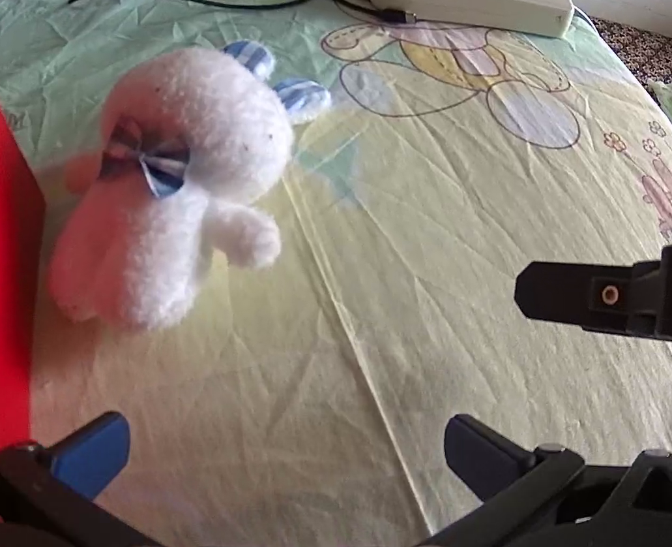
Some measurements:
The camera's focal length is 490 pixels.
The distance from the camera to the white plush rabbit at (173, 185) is 0.169 metres.
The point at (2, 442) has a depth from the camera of 0.135 metres.
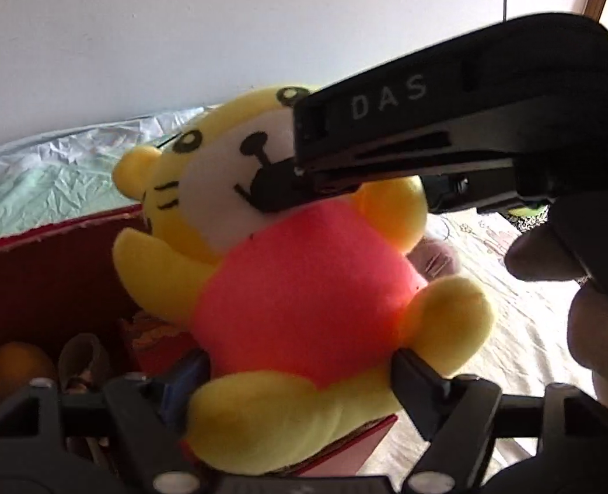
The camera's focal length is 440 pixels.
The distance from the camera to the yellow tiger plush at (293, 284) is 0.150 metres.
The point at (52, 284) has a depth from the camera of 0.260 metres.
